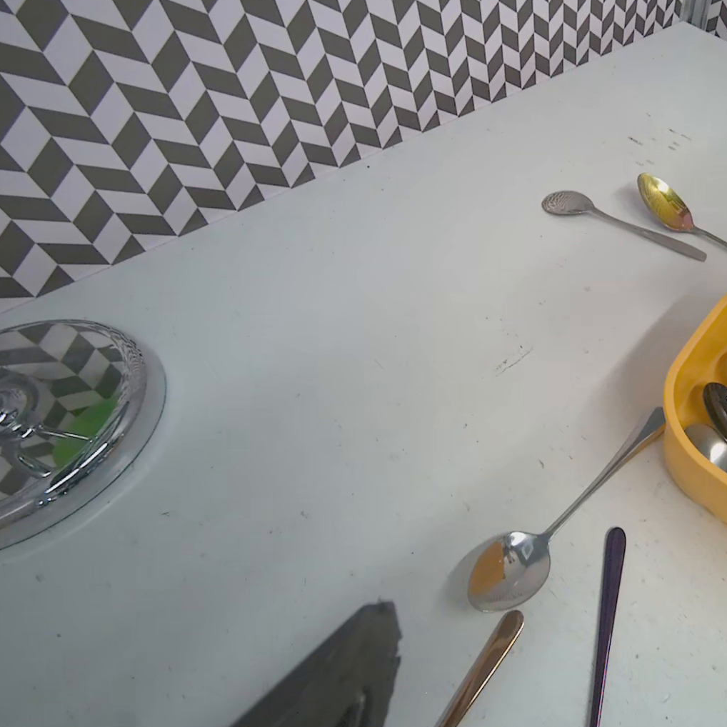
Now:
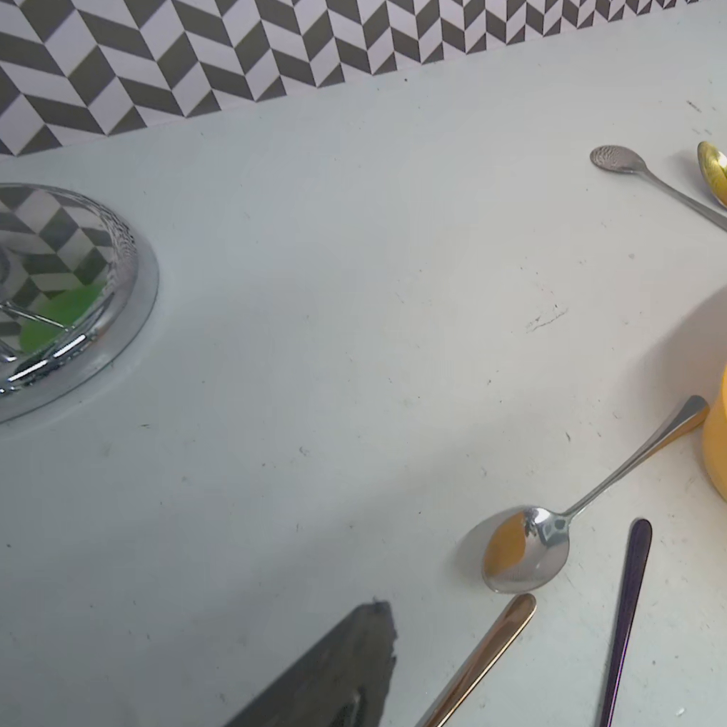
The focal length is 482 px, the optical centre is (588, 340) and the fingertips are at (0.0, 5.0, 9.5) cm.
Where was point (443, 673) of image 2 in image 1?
[444, 691]
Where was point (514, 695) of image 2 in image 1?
[511, 704]
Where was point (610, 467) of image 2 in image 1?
[582, 485]
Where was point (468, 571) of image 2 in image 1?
[458, 598]
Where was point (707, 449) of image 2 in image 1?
[668, 455]
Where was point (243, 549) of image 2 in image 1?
[258, 609]
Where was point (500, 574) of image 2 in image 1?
[483, 596]
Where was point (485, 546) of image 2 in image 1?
[470, 574]
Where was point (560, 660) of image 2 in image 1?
[550, 666]
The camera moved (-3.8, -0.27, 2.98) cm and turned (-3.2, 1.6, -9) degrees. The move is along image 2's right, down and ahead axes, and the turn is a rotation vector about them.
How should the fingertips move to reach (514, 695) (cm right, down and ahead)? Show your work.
In image 1: (511, 704)
Lens distortion: small
With the camera's turn undone = (511, 704) rotated by (3.2, -1.6, 9) degrees = (448, 649)
Disparity in x = 448 − 514 = -66 px
Pixels from centre = 448 − 588 = -140 px
Depth = (focal length × move right − pixels from centre × move ahead) / disparity = (482 × (-3.8) − (-140) × 2.98) / (-66) = (-1831.6 − (-417.2)) / (-66) = -1414.4 / (-66) = 21.4 cm
Right of the camera ≈ -3.4 cm
Down from the camera ≈ 14.8 cm
From the fingertips = (right, down, depth) − fingertips = (-3.4, 14.8, 21.4) − (0.0, 5.0, 9.5) = (-3.4, 9.8, 11.9) cm
If I closed now, would that point be between the fingertips? no
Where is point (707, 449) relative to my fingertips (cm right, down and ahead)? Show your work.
In image 1: (668, 455)
Lens distortion: small
With the camera's turn undone = (668, 455) rotated by (3.2, -1.6, 9) degrees = (637, 436)
Disparity in x = 637 − 707 = -70 px
Pixels from centre = 637 − 588 = 49 px
Depth = (focal length × move right − pixels from centre × move ahead) / disparity = (482 × (-3.8) − 49 × 2.98) / (-70) = (-1831.6 − 146.02) / (-70) = -1977.62 / (-70) = 28.3 cm
Right of the camera ≈ 6.9 cm
Down from the camera ≈ 5.9 cm
From the fingertips = (right, down, depth) − fingertips = (6.9, 5.9, 28.3) − (0.0, 5.0, 9.5) = (6.9, 0.9, 18.8) cm
If I closed now, would that point be between the fingertips? no
